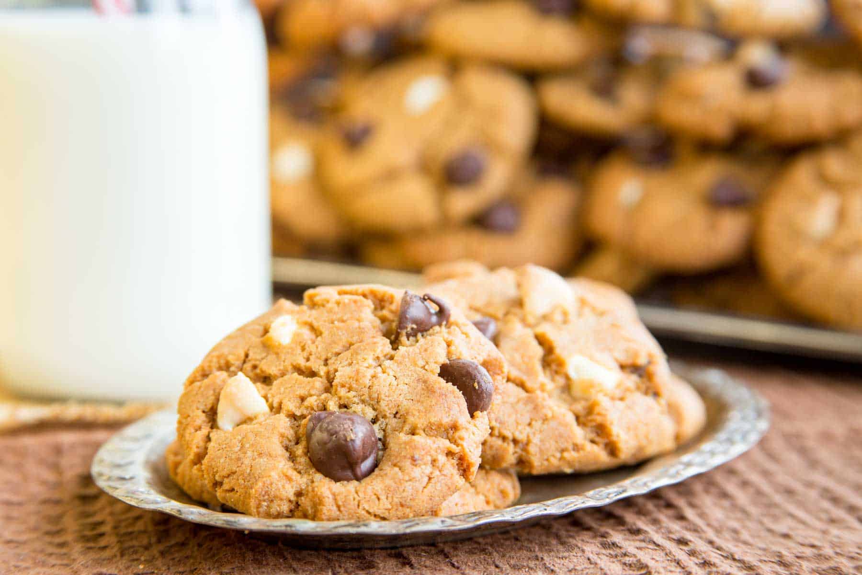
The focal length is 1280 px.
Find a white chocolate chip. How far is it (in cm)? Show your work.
Pixel: (239, 403)
Edge pixels: (220, 429), (252, 383)
Apparent span = √((252 − 220)² + (429 − 383)²) = 56 px
True span ≈ 1.0 cm
Distance from the camera = focal length × true span / apparent span = 1280 × 1.0 / 56 = 22.9 cm
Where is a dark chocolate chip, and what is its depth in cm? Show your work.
Pixel: (341, 445)
Edge pixels: (310, 417), (371, 471)
Apparent span = √((371 − 310)² + (471 − 417)²) = 81 px
True span ≈ 1.4 cm
Distance from the camera = focal length × true span / apparent span = 1280 × 1.4 / 81 = 22.1 cm
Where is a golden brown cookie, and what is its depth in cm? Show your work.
Pixel: (339, 409)
Edge pixels: (171, 448), (504, 373)
Apparent span = √((504 − 171)² + (448 − 373)²) = 341 px
True span ≈ 6.3 cm
Distance from the camera = focal length × true span / apparent span = 1280 × 6.3 / 341 = 23.6 cm
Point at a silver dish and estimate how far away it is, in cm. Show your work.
Pixel: (540, 495)
Edge pixels: (111, 495), (763, 433)
Apparent span = √((763 − 111)² + (495 − 433)²) = 655 px
True span ≈ 12.9 cm
Distance from the camera = focal length × true span / apparent span = 1280 × 12.9 / 655 = 25.2 cm
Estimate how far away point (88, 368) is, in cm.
33.2
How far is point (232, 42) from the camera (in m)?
0.335
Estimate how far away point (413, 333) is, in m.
0.242
